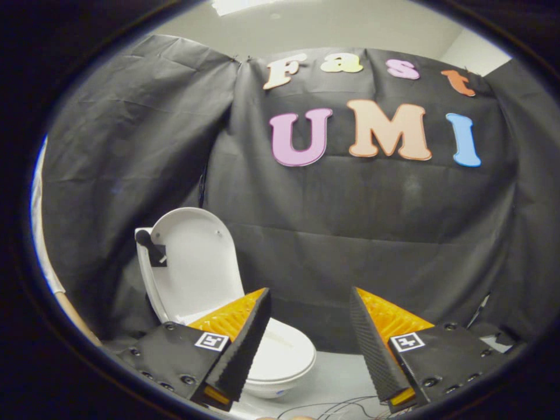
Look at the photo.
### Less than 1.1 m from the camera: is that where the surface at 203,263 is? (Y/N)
Y

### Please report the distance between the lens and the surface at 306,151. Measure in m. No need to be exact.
0.74 m.

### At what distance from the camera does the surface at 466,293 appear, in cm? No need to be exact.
Around 41 cm.

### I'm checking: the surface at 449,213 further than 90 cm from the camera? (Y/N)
N

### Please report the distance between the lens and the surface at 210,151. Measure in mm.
Roughly 898 mm.

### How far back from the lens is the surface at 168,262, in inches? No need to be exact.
19 in, roughly.

